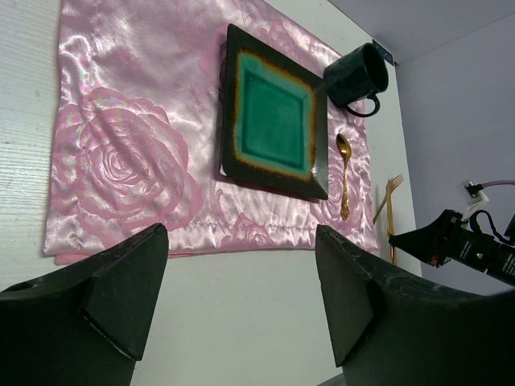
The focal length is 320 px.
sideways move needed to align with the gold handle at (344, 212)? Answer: 6.5 in to the right.
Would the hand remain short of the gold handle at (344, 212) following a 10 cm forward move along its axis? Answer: Yep.
